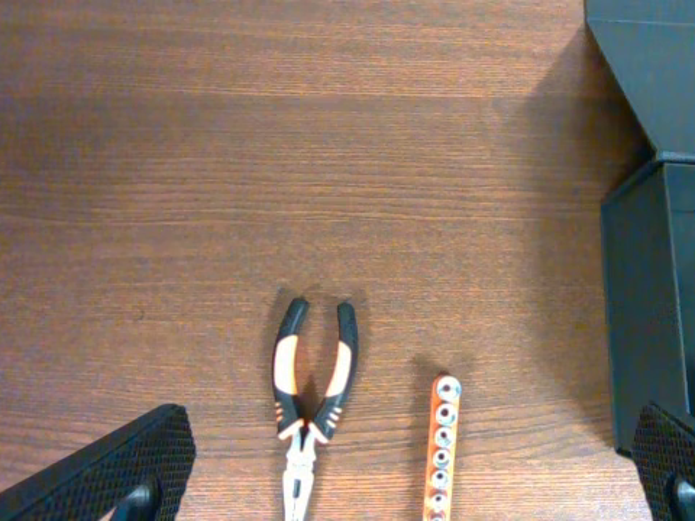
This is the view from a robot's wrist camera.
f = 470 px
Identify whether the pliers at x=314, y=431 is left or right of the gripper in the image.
left

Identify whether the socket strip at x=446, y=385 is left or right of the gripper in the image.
right

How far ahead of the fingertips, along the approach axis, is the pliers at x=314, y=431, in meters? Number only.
0.150

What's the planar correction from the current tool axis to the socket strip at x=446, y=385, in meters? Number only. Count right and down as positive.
[0.020, 0.137]

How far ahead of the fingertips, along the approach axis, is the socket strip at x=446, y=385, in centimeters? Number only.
17.1

